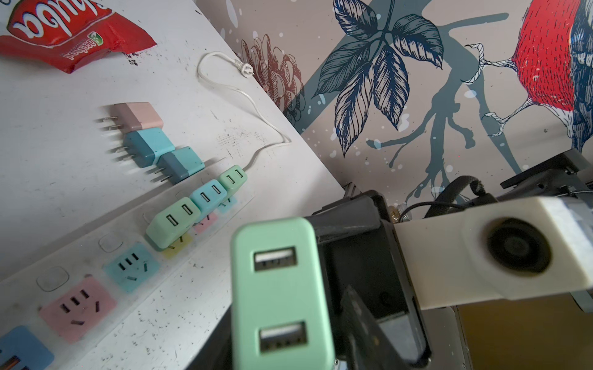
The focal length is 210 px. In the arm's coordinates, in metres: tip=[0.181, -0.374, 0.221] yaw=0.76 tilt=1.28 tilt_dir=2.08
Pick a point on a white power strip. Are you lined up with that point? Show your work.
White power strip: at (85, 258)
Going straight down, the gripper lands at: (165, 346)
Gap right in the picture ≈ -0.095 m
Gap up in the picture ≈ 0.053 m
Picture right, in the arm's axes = (cos(yaw), sin(yaw)) = (cos(0.76), sin(0.76)) = (0.725, 0.689)
Picture up, in the arm's axes = (-sin(yaw), cos(yaw)) = (-0.689, 0.725)
Move = gap right × picture right + gap up × picture up = -0.095 × (0.725, 0.689) + 0.053 × (-0.689, 0.725) = (-0.105, -0.027) m
New position = tip + move = (0.181, -0.374) + (-0.105, -0.027) = (0.076, -0.401) m
Distance to move = √((-0.105)² + (-0.027)²) = 0.108 m
Lined up (within 0.02 m)? 0.108 ≥ 0.02, so no
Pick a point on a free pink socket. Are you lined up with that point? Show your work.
Free pink socket: at (77, 311)
Going straight down, the gripper lands at: (165, 346)
Gap right in the picture ≈ -0.080 m
Gap up in the picture ≈ 0.016 m
Picture right, in the arm's axes = (cos(yaw), sin(yaw)) = (cos(0.76), sin(0.76)) = (0.725, 0.689)
Picture up, in the arm's axes = (-sin(yaw), cos(yaw)) = (-0.689, 0.725)
Move = gap right × picture right + gap up × picture up = -0.080 × (0.725, 0.689) + 0.016 × (-0.689, 0.725) = (-0.069, -0.044) m
New position = tip + move = (0.181, -0.374) + (-0.069, -0.044) = (0.112, -0.418) m
Distance to move = √((-0.069)² + (-0.044)²) = 0.082 m
Lined up (within 0.02 m)? 0.082 ≥ 0.02, so no
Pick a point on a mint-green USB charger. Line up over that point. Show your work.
Mint-green USB charger: at (281, 318)
Going straight down, the gripper lands at: (165, 346)
Gap right in the picture ≈ -0.029 m, after correcting for the viewing angle (in raw pixels, the point is right of the landing spot)
Gap up in the picture ≈ -0.013 m, after correcting for the viewing angle (in raw pixels, the point is above the landing spot)
Picture right, in the arm's axes = (cos(yaw), sin(yaw)) = (cos(0.76), sin(0.76)) = (0.725, 0.689)
Picture up, in the arm's axes = (-sin(yaw), cos(yaw)) = (-0.689, 0.725)
Move = gap right × picture right + gap up × picture up = -0.029 × (0.725, 0.689) + (-0.013) × (-0.689, 0.725) = (-0.012, -0.029) m
New position = tip + move = (0.181, -0.374) + (-0.012, -0.029) = (0.169, -0.403) m
Distance to move = √((-0.012)² + (-0.029)²) = 0.031 m
Lined up to begin with (within 0.02 m)? 0.031 ≥ 0.02, so no
